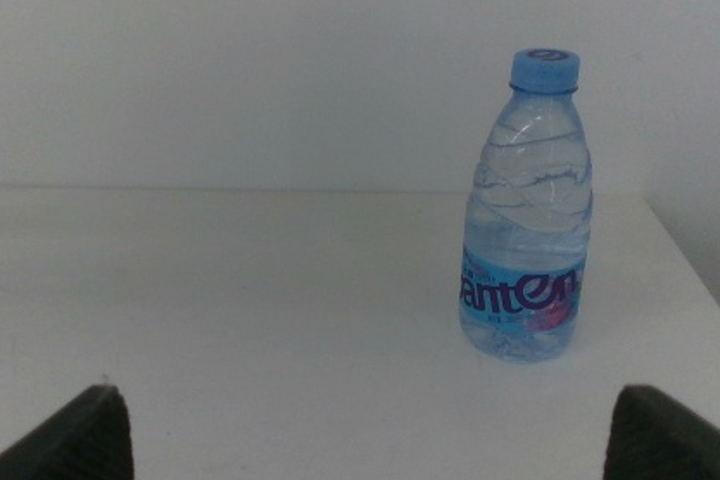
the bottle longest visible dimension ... 170mm
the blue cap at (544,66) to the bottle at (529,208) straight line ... 72mm
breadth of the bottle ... 64mm
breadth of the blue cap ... 31mm
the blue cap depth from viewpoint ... 377mm
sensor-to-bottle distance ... 403mm
